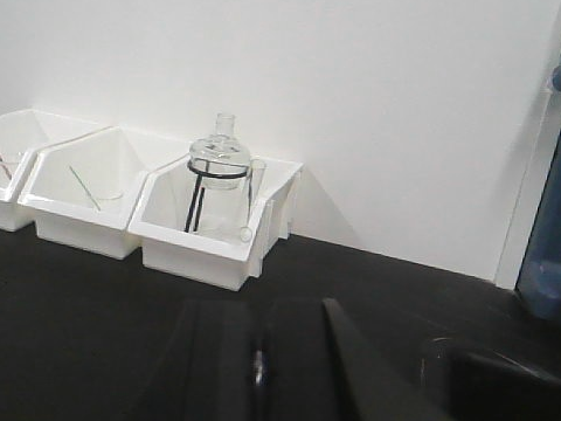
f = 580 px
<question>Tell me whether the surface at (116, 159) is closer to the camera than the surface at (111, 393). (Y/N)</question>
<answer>N</answer>
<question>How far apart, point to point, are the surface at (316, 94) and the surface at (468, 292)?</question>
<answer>I get 13.3 inches.</answer>
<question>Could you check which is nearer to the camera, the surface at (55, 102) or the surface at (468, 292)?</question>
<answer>The nearer one is the surface at (468, 292).</answer>
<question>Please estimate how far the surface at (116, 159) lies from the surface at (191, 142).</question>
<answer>Close to 4.7 inches.</answer>
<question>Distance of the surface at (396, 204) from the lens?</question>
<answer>Somewhere near 32.6 inches.</answer>
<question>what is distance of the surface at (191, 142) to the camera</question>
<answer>Depth: 35.1 inches.</answer>
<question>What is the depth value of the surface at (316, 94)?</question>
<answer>It's about 31.9 inches away.</answer>
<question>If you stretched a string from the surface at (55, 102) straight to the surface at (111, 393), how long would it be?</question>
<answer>That's roughly 23.2 inches.</answer>
